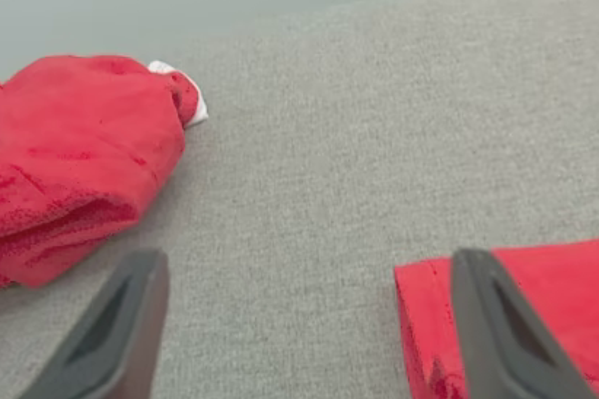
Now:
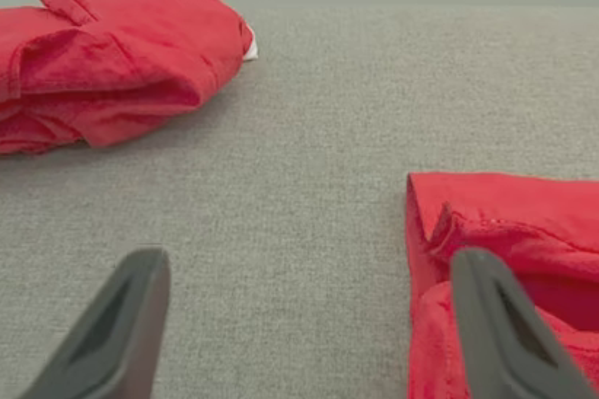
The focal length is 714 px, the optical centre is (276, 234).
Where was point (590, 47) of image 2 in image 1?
[586, 26]
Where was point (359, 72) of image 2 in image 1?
[323, 115]
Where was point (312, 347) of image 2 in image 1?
out of view
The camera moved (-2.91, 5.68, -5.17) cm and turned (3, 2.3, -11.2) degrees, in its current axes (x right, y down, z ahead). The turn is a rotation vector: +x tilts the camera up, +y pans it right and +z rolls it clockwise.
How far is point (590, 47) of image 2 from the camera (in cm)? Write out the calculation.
In image 1: (586, 26)
Lens distortion: small
With the camera's turn undone = (586, 26) rotated by (-3, -2.3, 11.2) degrees = (579, 128)
Parallax in y = 128 - 47 = 81 px
Pixels from centre = 128 - 234 = -106 px
Depth = (focal length · move down - pixels from centre · move ahead) / parallax = (714 · 5.68 - (-106) · (-5.17)) / 81 = (4055.52 - 548.02) / 81 = 3507.5 / 81 = 43.3 cm
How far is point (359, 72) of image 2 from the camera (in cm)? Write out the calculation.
In image 1: (323, 115)
Lens distortion: small
With the camera's turn undone = (323, 115) rotated by (-3, -2.3, 11.2) degrees = (313, 162)
Parallax in y = 162 - 72 = 90 px
Pixels from centre = 162 - 234 = -72 px
Depth = (focal length · move down - pixels from centre · move ahead) / parallax = (714 · 5.68 - (-72) · (-5.17)) / 90 = (4055.52 - 372.24) / 90 = 3683.28 / 90 = 40.9 cm
